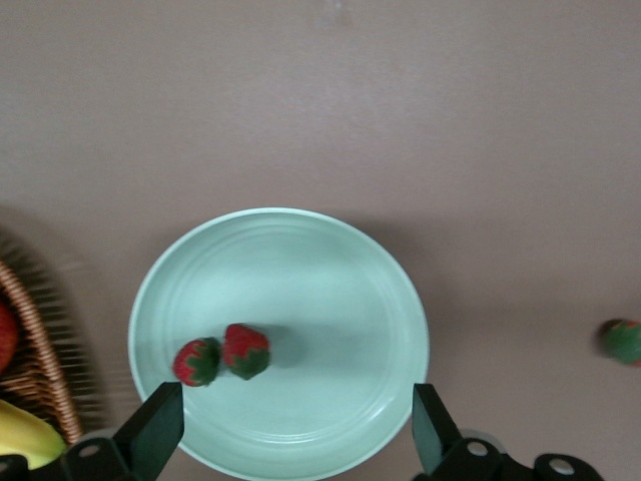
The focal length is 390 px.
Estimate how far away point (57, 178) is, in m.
0.257
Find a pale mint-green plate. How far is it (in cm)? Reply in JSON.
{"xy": [292, 273], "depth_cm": 26.5}
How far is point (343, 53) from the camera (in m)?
0.241
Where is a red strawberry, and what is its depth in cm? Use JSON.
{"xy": [196, 361], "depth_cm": 25.0}
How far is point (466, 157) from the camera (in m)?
0.254
